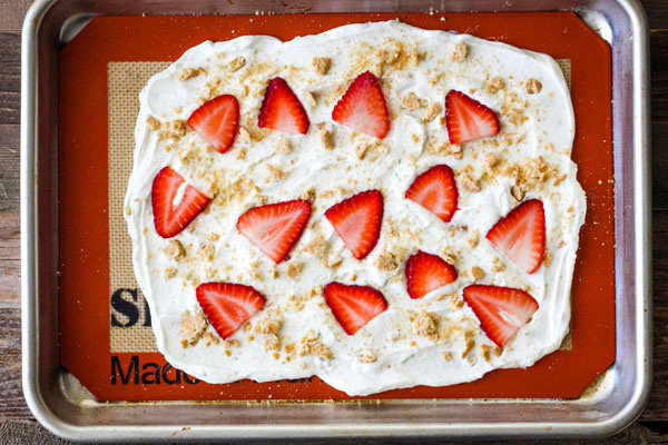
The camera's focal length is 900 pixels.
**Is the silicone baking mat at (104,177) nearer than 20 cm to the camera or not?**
no

